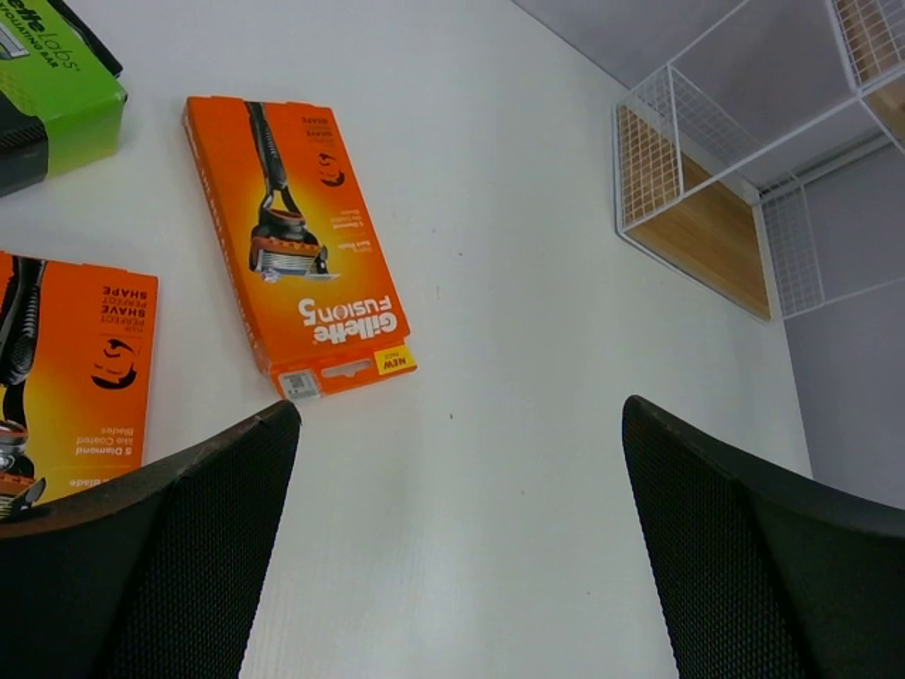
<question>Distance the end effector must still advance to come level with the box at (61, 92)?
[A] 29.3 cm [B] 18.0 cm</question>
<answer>[B]</answer>
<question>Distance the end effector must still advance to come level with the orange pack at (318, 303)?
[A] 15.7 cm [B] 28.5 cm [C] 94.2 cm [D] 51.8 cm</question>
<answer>[A]</answer>
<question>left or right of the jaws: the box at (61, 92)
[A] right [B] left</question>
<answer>[B]</answer>
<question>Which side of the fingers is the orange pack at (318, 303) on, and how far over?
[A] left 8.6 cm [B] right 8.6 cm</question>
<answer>[A]</answer>
